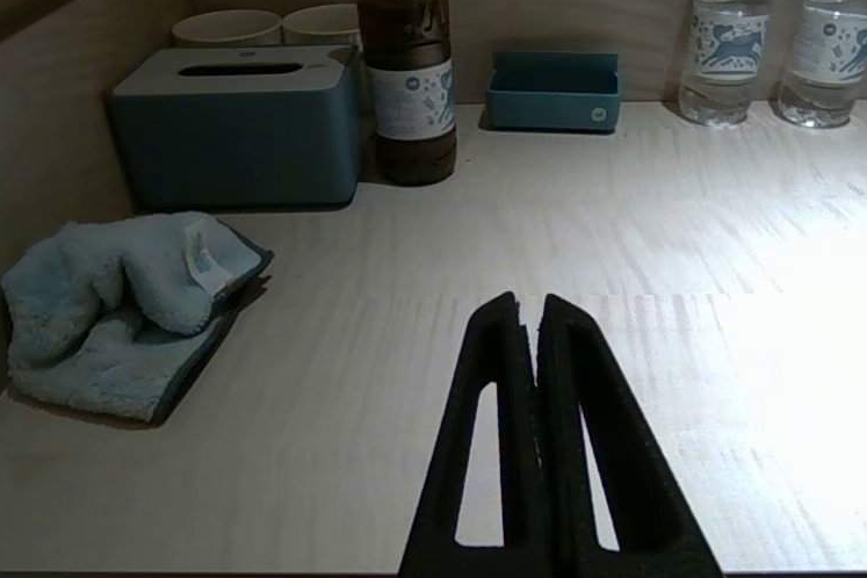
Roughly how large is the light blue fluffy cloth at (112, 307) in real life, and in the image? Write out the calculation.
Actual size ≈ 12.0 cm
Edges: (52, 403), (171, 214)
Size in pixels = √((171 − 52)² + (403 − 214)²) = 223 px
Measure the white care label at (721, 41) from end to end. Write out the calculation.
Actual size ≈ 5.9 cm
Edges: (690, 37), (762, 48)
Size in pixels = √((762 − 690)² + (48 − 37)²) = 73 px
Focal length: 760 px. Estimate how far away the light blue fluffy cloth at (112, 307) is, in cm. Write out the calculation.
Depth = focal length × actual size / size in pixels = 760 × 12.0 / 223 = 40.9 cm
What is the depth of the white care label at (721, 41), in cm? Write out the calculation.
Depth = focal length × actual size / size in pixels = 760 × 5.9 / 73 = 61.4 cm
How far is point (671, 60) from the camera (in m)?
0.681
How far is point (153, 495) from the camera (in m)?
0.344
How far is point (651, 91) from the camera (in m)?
0.700
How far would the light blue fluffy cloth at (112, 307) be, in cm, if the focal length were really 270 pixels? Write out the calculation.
Depth = focal length × actual size / size in pixels = 270 × 12.0 / 223 = 14.5 cm
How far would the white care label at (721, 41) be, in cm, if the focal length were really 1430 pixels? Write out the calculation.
Depth = focal length × actual size / size in pixels = 1430 × 5.9 / 73 = 115.6 cm
